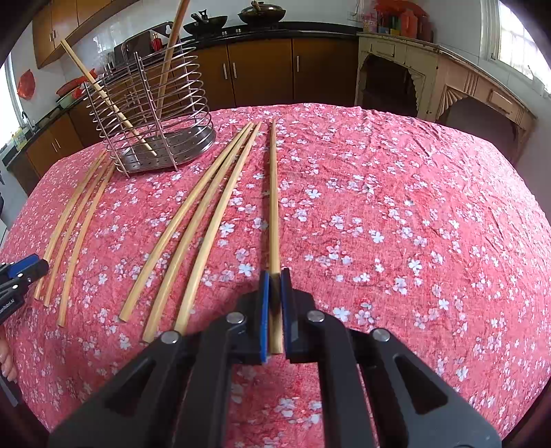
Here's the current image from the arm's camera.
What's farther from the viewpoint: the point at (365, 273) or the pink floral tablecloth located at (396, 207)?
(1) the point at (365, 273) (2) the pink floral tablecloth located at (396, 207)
2
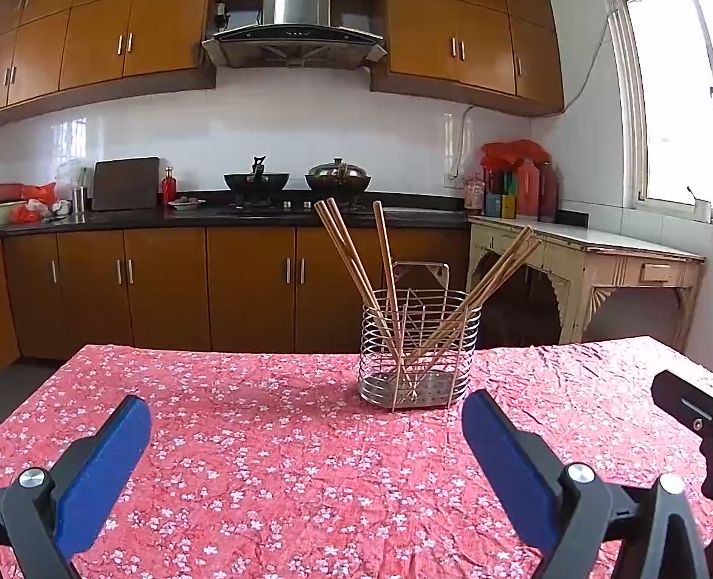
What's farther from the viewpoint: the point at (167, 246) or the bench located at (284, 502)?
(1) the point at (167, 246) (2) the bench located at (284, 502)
1
